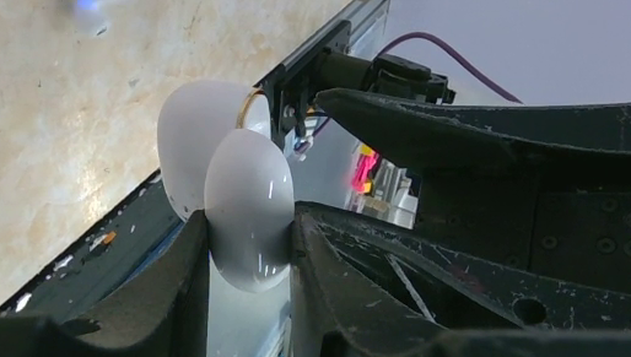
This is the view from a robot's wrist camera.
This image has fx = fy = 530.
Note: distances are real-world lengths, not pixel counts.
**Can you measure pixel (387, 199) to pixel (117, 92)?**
~40.2 in

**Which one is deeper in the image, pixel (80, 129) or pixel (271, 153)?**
pixel (80, 129)

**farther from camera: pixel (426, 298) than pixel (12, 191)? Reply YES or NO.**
NO

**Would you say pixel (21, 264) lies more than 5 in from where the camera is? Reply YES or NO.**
YES

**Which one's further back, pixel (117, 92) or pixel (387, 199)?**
pixel (387, 199)

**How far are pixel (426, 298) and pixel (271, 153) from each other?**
~3.3 in

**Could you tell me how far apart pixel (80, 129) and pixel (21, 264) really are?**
~3.1 in

